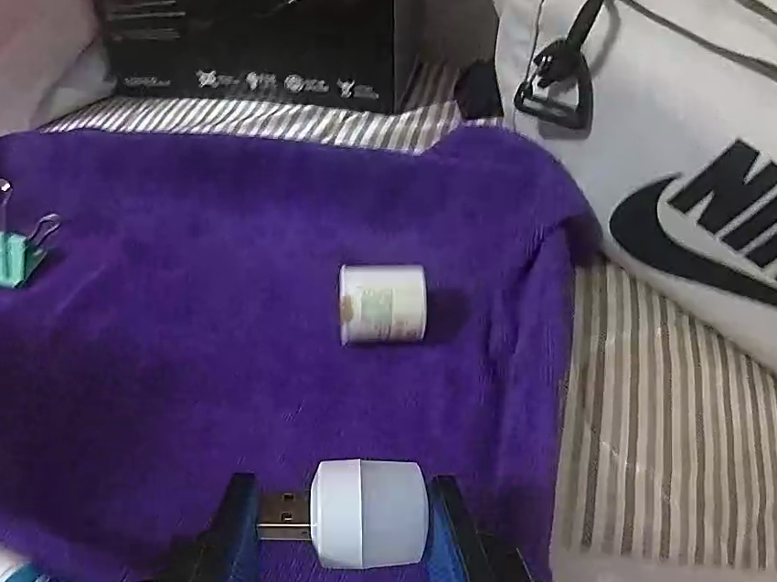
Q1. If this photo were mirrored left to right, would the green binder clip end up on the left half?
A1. no

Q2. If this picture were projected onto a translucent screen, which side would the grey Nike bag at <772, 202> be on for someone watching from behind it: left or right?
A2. left

